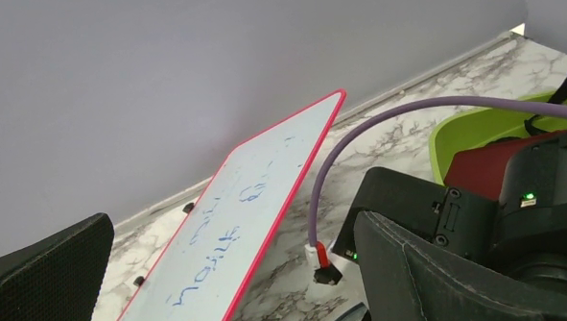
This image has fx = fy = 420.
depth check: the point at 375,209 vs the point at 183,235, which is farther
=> The point at 183,235
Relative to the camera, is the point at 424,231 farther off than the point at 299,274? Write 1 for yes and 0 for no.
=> 0
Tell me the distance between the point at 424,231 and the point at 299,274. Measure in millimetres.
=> 359mm
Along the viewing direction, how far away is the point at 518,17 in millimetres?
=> 874mm
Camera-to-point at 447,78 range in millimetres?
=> 817mm
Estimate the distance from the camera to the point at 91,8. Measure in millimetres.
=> 582mm
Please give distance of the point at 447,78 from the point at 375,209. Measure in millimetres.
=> 643mm
